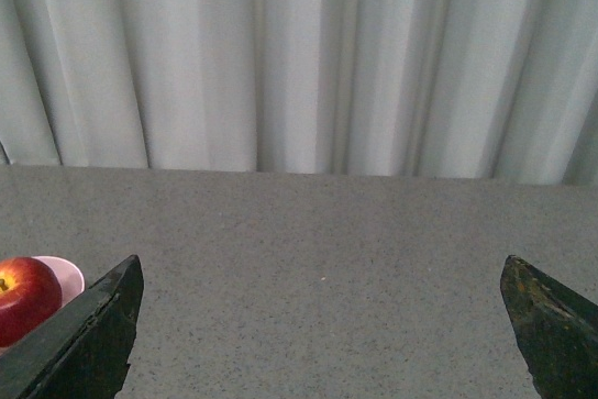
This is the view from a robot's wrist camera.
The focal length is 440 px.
Prompt: how much further forward from the jaw tips to the apple at x=14, y=295
Give it in inches.
Response: 7 inches

Prompt: State whether the apple at x=14, y=295 appears left or right of the gripper.
Response: left

Prompt: To aim straight at the apple at x=14, y=295, how far up or down in the tool frame should the gripper travel in inches?
Response: down by 8 inches

